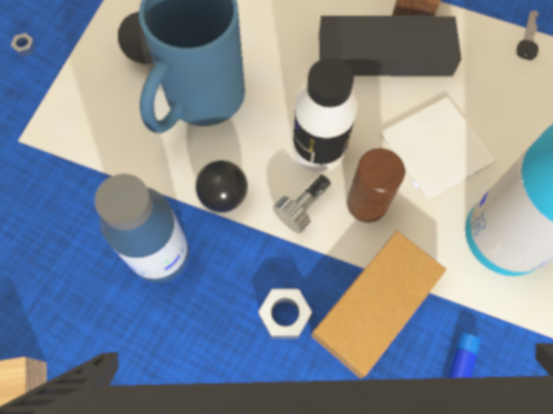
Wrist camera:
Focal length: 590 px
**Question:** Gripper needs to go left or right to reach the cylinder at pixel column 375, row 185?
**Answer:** right

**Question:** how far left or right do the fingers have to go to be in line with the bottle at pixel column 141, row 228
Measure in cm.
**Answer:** left by 9.4

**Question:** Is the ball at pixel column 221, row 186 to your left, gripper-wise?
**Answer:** Yes.

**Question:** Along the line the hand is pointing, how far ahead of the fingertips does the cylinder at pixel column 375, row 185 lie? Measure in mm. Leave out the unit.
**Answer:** 247

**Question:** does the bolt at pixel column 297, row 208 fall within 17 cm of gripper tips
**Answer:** No.

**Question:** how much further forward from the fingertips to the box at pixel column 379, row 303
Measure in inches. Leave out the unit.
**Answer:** 9.8

